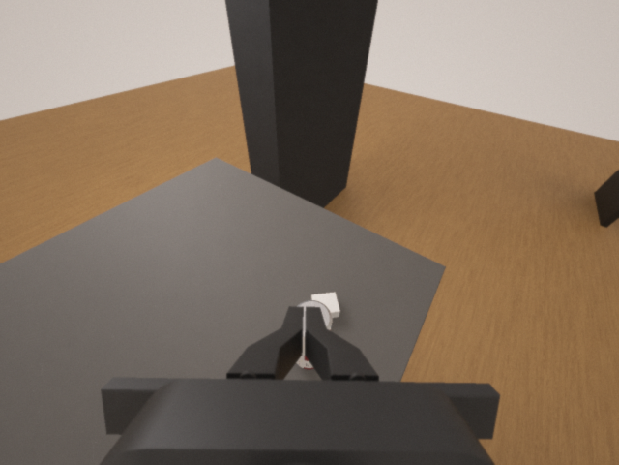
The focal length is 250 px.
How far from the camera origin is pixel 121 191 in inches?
81.16

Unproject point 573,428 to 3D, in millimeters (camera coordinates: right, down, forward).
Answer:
(1118, 831, 1057)

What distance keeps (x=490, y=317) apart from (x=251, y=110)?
5.469 feet

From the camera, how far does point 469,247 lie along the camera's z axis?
5.789 feet

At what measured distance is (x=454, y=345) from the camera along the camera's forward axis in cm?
128.2

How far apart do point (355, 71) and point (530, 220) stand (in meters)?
1.803

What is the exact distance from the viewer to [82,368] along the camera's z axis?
0.393 metres

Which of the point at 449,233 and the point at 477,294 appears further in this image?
the point at 449,233

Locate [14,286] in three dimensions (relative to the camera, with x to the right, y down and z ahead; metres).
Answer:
(-0.579, 0.105, 0.488)

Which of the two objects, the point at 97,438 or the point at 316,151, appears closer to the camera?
the point at 97,438

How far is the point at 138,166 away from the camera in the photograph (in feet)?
7.653

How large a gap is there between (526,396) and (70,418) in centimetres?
161.3

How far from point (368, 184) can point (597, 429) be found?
6.171ft

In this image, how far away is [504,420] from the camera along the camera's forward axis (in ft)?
3.500

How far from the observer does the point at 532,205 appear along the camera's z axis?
2.130 metres

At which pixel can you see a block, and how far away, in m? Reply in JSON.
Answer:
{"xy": [329, 302], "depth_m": 0.463}

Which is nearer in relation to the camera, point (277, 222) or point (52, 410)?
point (52, 410)

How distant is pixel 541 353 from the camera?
127.1 centimetres
